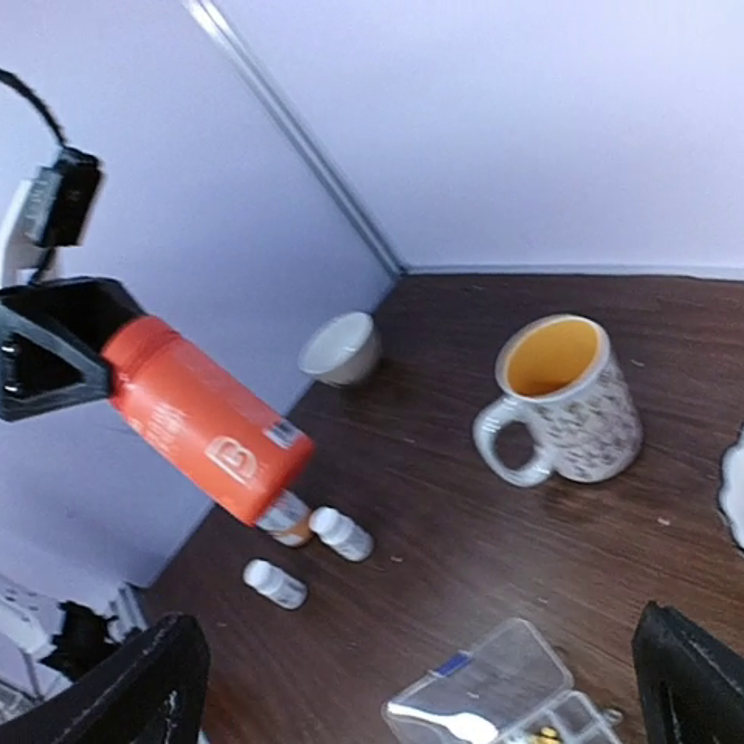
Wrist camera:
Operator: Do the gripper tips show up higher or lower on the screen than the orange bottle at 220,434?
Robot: lower
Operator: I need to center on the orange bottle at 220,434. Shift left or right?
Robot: left
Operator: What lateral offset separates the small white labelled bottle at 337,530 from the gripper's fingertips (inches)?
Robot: left by 2.9 inches
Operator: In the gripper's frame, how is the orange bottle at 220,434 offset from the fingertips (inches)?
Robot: left by 3.4 inches, down by 1.1 inches and forward by 5.0 inches
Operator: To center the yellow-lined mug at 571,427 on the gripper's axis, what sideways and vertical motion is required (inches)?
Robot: right by 4.5 inches and down by 4.1 inches
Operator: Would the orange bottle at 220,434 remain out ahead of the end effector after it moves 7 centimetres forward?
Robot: yes
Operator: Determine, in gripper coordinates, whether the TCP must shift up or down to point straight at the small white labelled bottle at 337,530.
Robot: down
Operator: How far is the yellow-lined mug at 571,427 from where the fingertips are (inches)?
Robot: 12.1 inches
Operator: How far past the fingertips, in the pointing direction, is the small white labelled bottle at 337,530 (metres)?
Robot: 0.320 metres
